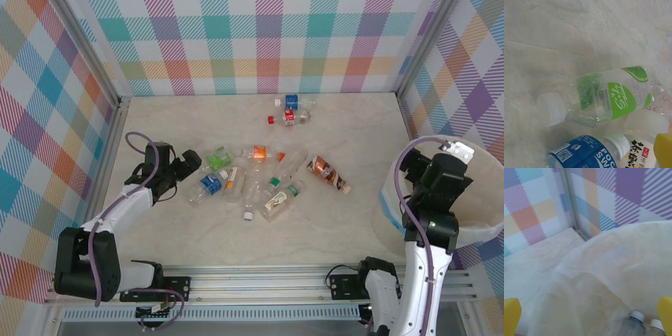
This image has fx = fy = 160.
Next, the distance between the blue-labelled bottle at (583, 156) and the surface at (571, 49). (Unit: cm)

13.1

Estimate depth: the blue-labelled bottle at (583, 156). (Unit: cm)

15.1

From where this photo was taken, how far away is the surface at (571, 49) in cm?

21.3

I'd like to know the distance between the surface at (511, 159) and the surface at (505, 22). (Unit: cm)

14.5

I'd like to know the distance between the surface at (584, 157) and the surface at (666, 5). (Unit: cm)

39.1

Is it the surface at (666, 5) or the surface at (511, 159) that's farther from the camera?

surface at (666, 5)

